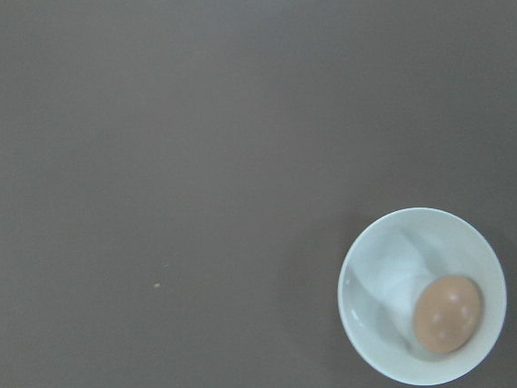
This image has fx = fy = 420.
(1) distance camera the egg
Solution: Somewhere near 0.304 m.
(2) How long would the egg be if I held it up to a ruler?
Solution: 0.059 m end to end.
